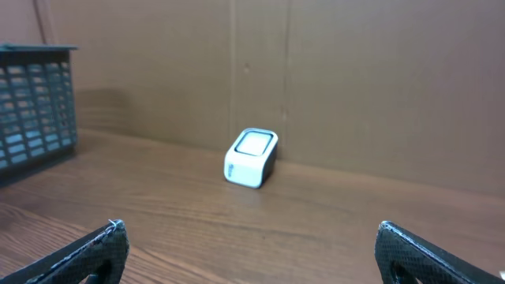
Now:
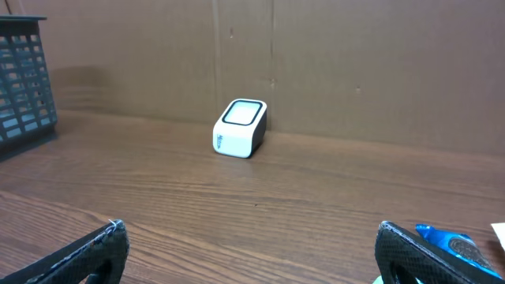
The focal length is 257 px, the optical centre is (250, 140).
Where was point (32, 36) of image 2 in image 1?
[63, 63]
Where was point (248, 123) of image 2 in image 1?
[259, 154]
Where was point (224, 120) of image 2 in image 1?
[236, 149]
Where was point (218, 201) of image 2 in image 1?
[228, 232]
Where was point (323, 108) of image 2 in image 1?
[332, 141]
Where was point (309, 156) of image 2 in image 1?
[318, 189]
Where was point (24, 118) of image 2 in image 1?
[47, 138]
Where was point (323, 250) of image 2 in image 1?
out of view
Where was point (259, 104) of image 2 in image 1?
[271, 136]
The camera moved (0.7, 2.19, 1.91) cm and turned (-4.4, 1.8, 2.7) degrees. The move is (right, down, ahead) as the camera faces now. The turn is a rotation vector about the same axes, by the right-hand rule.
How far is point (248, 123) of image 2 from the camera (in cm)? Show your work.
Match in image 1: (259, 154)
Lens distortion: small
Without the rotation = (259, 154) rotated by (4.4, -1.8, -2.7) degrees = (251, 134)
Disparity in y = 134 − 123 = 11 px
Pixels from centre = 134 − 140 = -6 px
Depth = (focal length × move down − pixels from centre × move ahead) / disparity = (257 × 2.19 − (-6) × 1.91) / 11 = (562.83 − (-11.46)) / 11 = 574.29 / 11 = 52.2 cm
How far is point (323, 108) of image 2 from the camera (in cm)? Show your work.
Match in image 1: (332, 141)
Lens distortion: small
Without the rotation = (332, 141) rotated by (4.4, -1.8, -2.7) degrees = (323, 118)
Disparity in y = 118 − 108 = 10 px
Pixels from centre = 118 − 140 = -22 px
Depth = (focal length × move down − pixels from centre × move ahead) / disparity = (257 × 2.19 − (-22) × 1.91) / 10 = (562.83 − (-42.02)) / 10 = 604.85 / 10 = 60.5 cm
